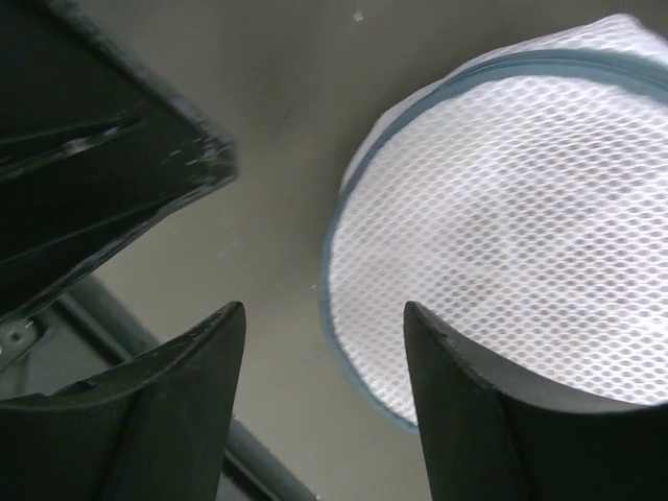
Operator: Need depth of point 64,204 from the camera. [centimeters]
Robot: Point 64,204 sits about 8.4 cm away.
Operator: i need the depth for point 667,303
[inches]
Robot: The depth is 6.0 in.
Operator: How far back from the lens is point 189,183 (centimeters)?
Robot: I'd estimate 10.8 cm.
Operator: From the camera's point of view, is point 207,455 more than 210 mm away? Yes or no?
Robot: No
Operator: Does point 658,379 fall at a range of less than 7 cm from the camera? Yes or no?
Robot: No
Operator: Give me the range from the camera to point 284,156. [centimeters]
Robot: Looks like 24.2 cm.
